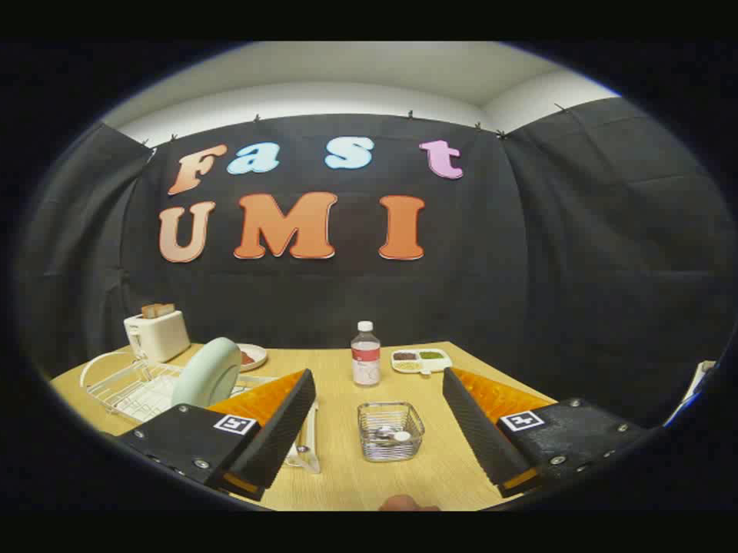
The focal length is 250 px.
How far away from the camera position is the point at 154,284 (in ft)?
2.438

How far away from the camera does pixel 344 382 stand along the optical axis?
0.521m

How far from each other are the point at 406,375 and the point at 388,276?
374mm

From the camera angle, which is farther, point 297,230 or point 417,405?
point 297,230

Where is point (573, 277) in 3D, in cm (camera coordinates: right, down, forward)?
(72.2, -0.5, 67.4)

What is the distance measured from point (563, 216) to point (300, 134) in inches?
41.86

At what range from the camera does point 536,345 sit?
784 mm

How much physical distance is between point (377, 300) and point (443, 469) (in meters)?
0.620

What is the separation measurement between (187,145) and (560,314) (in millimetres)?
1763

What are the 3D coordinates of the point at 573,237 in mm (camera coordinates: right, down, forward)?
(730, -170, 675)

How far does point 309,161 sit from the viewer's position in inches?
32.04

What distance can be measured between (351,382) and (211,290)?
61.1 centimetres

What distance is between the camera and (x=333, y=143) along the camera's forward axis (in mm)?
825

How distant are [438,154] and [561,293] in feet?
2.485

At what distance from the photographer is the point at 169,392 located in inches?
13.43

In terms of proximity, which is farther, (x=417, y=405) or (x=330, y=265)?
(x=330, y=265)

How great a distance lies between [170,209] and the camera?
0.757m

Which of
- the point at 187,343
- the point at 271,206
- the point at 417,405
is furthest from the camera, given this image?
the point at 271,206

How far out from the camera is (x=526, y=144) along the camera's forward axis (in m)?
0.802

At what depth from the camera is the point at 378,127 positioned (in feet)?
2.778

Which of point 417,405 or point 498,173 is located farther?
point 498,173

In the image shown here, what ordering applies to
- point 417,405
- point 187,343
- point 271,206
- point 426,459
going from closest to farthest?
point 426,459 → point 417,405 → point 187,343 → point 271,206

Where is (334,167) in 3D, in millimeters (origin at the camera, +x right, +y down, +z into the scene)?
(-121, -447, 818)
